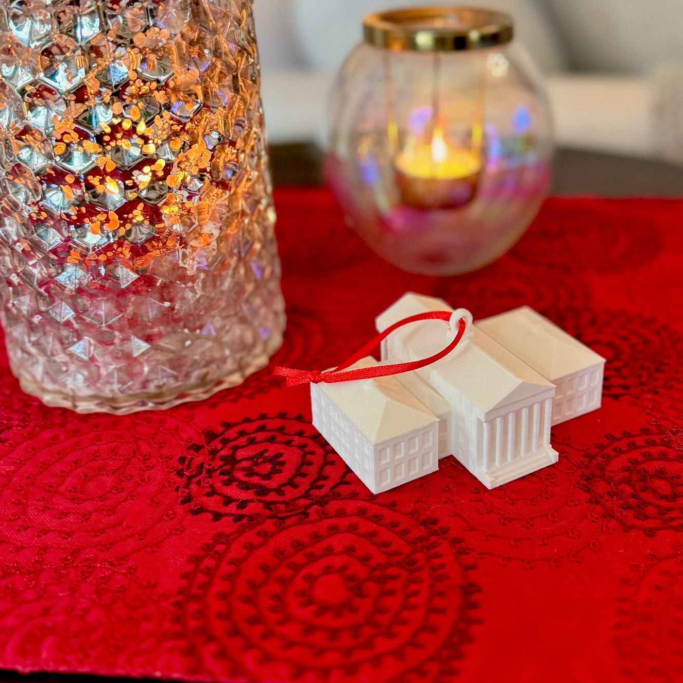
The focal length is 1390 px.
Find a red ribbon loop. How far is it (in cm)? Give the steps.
Location: (367, 349)
Edge pixels: (285, 383), (465, 327)
Apparent span = sqrt((465 - 285)^2 + (383 - 327)^2) = 189 px
Actual span ≈ 6.4 cm
Distance from the camera = focal length * actual span / apparent span = 1390 * 6.4 / 189 = 47.1 cm
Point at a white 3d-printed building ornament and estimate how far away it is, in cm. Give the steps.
Location: (453, 395)
Edge pixels: (314, 413), (600, 374)
Apparent span = sqrt((600 - 314)^2 + (413 - 374)^2) = 289 px
Actual span ≈ 9.7 cm
Distance from the camera = focal length * actual span / apparent span = 1390 * 9.7 / 289 = 46.7 cm
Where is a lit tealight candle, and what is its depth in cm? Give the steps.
Location: (438, 173)
Edge pixels: (396, 173), (479, 173)
Apparent span = 479 - 396 = 83 px
Actual span ≈ 3.7 cm
Distance from the camera = focal length * actual span / apparent span = 1390 * 3.7 / 83 = 62.0 cm
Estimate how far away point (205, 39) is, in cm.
47.8
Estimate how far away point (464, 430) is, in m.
0.466
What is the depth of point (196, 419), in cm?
50.0
